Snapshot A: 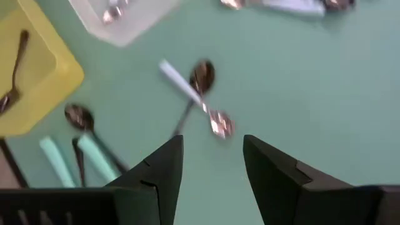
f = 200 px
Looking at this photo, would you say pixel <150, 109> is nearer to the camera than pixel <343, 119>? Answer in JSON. {"value": false}
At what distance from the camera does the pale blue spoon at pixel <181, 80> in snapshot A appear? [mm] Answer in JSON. {"value_mm": 315}
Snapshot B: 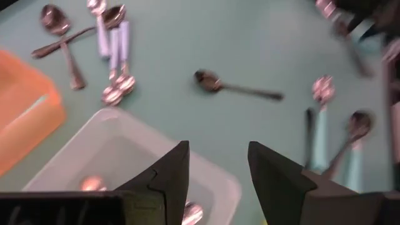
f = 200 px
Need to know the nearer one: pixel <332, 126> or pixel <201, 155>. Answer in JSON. {"value": "pixel <201, 155>"}
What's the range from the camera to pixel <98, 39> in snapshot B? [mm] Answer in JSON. {"value_mm": 355}
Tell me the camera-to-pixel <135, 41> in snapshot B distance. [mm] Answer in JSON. {"value_mm": 368}
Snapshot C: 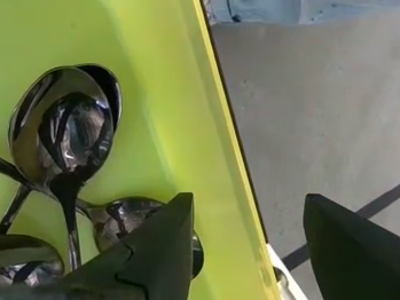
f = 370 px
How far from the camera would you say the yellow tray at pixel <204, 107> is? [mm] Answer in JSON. {"value_mm": 135}
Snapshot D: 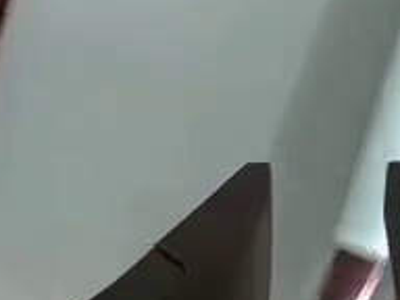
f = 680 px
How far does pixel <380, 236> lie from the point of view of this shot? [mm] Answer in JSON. {"value_mm": 127}
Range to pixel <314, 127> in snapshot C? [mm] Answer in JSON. {"value_mm": 1329}
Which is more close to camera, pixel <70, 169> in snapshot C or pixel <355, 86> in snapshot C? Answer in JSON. {"value": "pixel <70, 169> in snapshot C"}
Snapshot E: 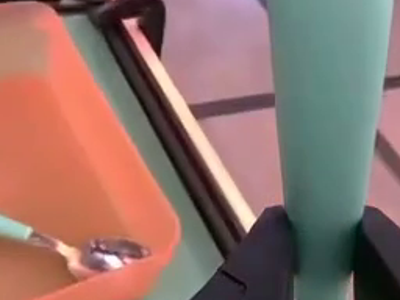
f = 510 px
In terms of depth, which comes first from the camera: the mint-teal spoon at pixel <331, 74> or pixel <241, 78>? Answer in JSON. {"value": "mint-teal spoon at pixel <331, 74>"}
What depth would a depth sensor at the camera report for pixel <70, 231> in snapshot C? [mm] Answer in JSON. {"value_mm": 164}
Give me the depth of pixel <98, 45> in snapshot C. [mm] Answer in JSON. {"value_mm": 164}
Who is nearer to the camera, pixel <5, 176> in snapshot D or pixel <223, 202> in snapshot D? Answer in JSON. {"value": "pixel <223, 202> in snapshot D"}
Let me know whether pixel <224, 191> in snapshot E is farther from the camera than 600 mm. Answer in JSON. {"value": false}
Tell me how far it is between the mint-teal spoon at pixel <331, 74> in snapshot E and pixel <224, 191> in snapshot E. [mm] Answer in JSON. {"value_mm": 327}
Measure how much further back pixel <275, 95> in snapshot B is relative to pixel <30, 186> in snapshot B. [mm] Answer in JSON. {"value_mm": 132}
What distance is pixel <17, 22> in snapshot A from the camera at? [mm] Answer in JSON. {"value_mm": 404}
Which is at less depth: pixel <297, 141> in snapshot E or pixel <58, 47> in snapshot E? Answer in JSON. {"value": "pixel <297, 141> in snapshot E"}
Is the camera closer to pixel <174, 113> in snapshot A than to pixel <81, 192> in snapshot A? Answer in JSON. {"value": false}
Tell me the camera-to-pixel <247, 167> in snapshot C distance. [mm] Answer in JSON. {"value_mm": 130}
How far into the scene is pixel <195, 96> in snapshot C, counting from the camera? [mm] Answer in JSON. {"value_mm": 139}
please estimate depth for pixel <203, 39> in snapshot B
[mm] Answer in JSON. {"value_mm": 402}
